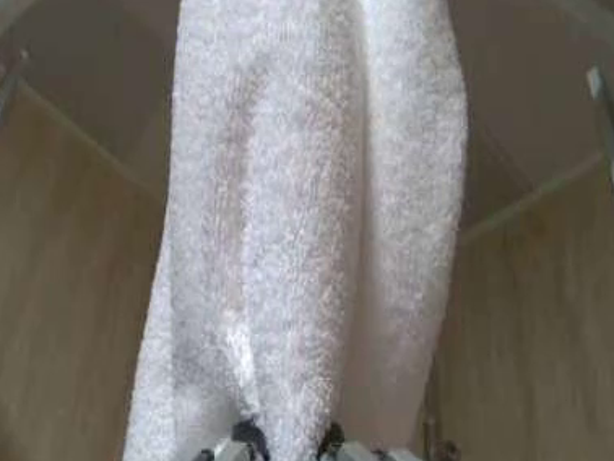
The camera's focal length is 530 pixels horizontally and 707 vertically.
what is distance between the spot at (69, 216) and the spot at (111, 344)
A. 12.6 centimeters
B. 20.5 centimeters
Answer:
B. 20.5 centimeters
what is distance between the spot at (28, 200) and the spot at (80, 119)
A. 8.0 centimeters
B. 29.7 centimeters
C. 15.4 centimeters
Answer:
C. 15.4 centimeters
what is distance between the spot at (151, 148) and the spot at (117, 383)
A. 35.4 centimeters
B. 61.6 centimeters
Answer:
A. 35.4 centimeters
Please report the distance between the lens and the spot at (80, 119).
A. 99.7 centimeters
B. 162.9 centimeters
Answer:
A. 99.7 centimeters
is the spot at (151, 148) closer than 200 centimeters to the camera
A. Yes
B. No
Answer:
A. Yes
